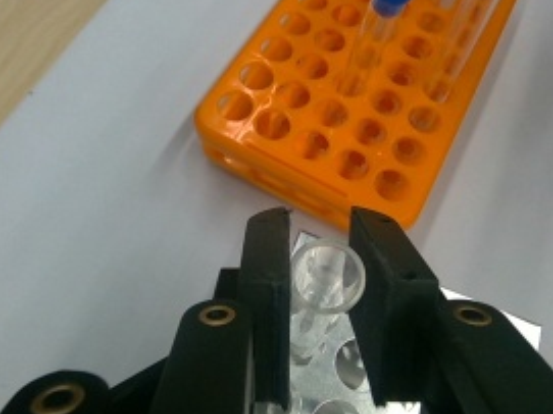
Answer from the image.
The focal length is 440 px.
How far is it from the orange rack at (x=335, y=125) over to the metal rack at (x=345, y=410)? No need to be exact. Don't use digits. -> fourteen centimetres
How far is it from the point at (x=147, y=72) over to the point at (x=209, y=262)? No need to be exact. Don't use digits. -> fourteen centimetres
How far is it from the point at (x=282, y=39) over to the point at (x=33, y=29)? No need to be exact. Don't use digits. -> twenty-one centimetres
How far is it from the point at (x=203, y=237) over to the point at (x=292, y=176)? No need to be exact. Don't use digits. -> seven centimetres
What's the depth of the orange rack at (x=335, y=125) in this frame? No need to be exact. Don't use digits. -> twenty-four centimetres
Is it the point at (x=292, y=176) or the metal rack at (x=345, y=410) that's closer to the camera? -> the metal rack at (x=345, y=410)
